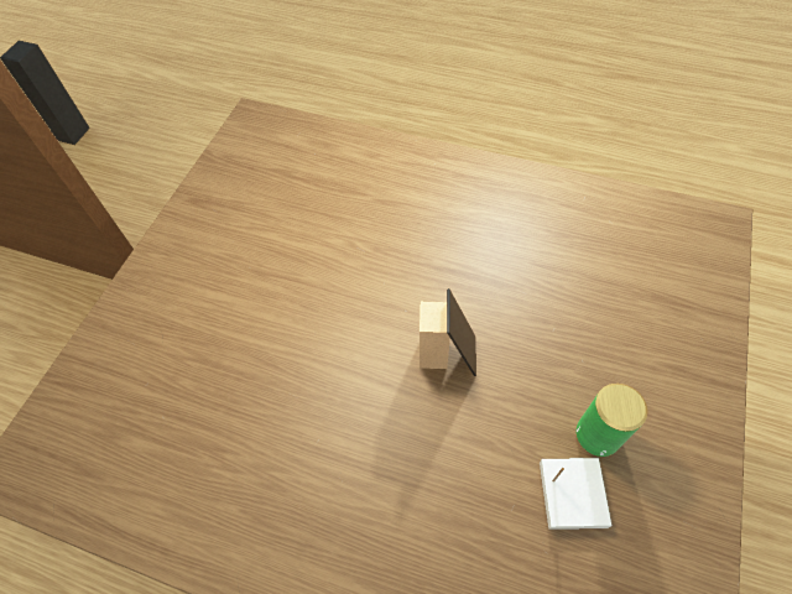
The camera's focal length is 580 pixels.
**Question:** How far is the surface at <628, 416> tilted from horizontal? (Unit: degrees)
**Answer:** 0 degrees

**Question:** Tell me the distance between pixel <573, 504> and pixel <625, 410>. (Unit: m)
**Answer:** 0.153 meters

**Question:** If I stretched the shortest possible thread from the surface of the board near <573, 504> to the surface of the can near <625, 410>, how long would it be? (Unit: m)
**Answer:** 0.008 meters

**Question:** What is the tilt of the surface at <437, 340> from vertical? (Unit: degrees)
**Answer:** 0 degrees

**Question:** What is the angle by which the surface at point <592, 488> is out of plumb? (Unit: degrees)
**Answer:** 90 degrees

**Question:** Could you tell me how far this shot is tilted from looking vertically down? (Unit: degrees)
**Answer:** 32 degrees

